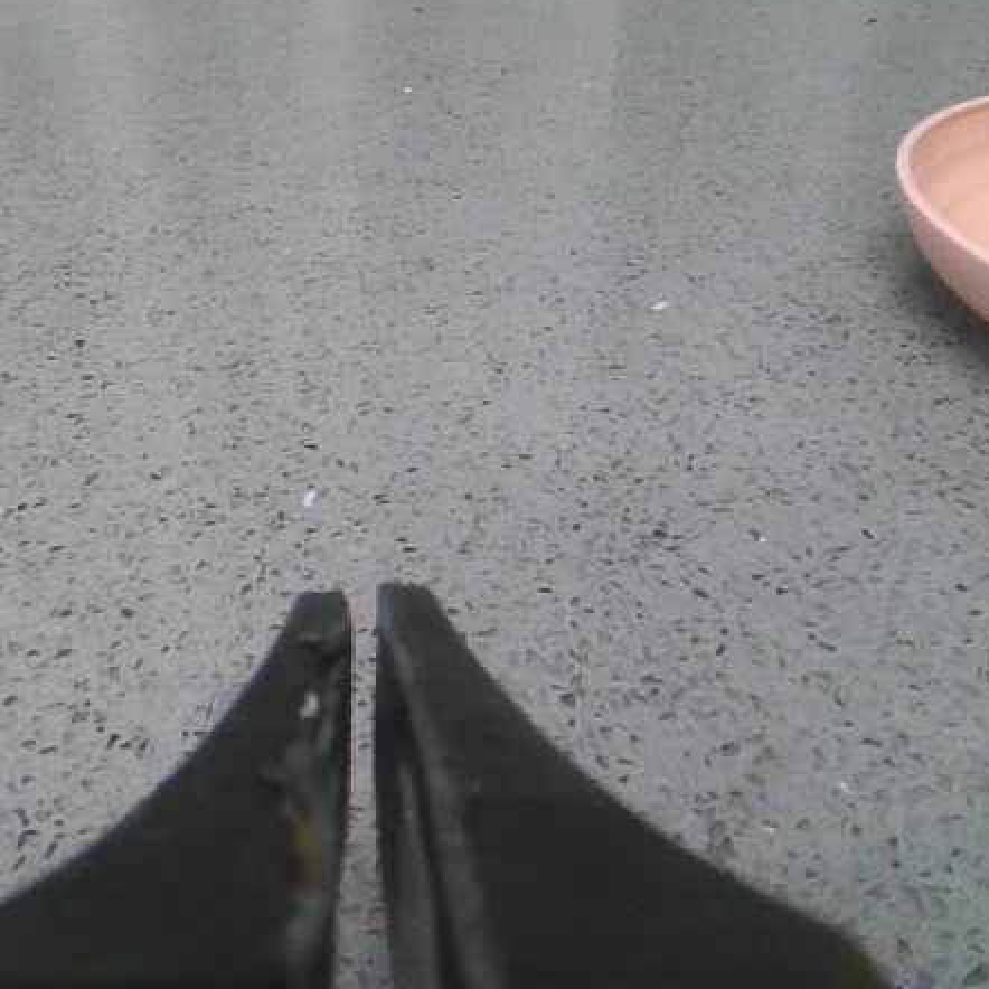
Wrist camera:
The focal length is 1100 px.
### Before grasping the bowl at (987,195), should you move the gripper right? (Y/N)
Y.

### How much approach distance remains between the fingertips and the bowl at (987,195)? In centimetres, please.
22.3 centimetres.

